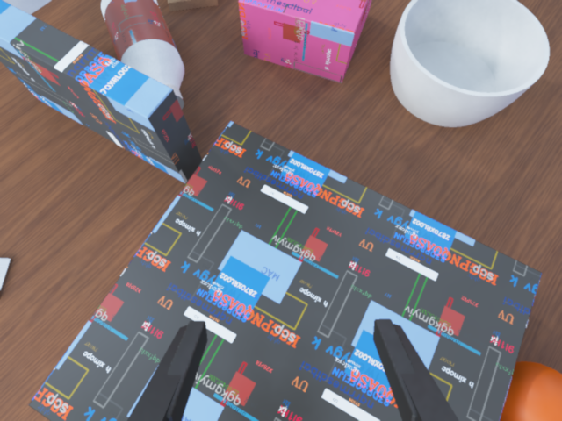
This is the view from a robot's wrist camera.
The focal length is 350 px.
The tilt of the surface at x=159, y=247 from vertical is 90°.
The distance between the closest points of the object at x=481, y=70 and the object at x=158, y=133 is 200 millimeters.
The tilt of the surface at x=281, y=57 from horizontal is 90°.
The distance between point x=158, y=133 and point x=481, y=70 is 340 millimeters.
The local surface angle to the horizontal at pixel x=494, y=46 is 76°.
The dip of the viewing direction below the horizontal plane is 70°.
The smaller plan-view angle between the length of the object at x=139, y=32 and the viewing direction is 25°.
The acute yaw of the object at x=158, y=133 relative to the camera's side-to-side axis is 30°.
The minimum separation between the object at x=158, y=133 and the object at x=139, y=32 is 9 millimeters.
